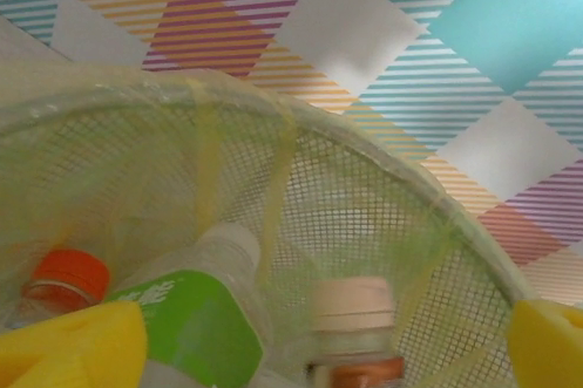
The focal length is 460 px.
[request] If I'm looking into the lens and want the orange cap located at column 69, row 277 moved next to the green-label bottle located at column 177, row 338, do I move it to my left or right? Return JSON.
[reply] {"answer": "left"}
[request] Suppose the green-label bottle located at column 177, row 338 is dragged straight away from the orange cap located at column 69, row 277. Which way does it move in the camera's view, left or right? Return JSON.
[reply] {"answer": "right"}
